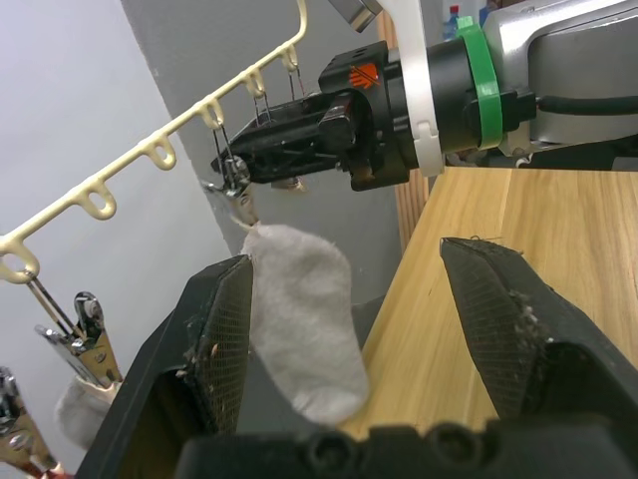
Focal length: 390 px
> depth from camera for the light grey sock at (304, 319)
Report lengths in cm.
24.8 cm.
> What's the camera's distance to the metal clip at (231, 180) in cm?
The camera is 18.5 cm from the metal clip at (231, 180).
> Please tell me the depth of the spot at pixel (398, 137) as seen from the camera. Report lengths in cm.
Its depth is about 16.8 cm.
> What depth would a depth sensor at the camera report for the spot at pixel (489, 348) in cm?
Estimated at 7.9 cm.
> Please estimate how far the light grey sock at (304, 319) lies from the metal clip at (231, 180). Report lengths in cm.
About 10.6 cm, straight-line.
> Tell me whether the spot at pixel (511, 282) is closer to the camera than the spot at pixel (335, 411). Answer yes or no.
yes
> Compute the depth of the spot at pixel (586, 87) in camera coordinates. Report lengths in cm.
Approximately 14.8 cm.
> Report the depth value at the spot at pixel (603, 65). Report lengths in cm.
14.2 cm or so.
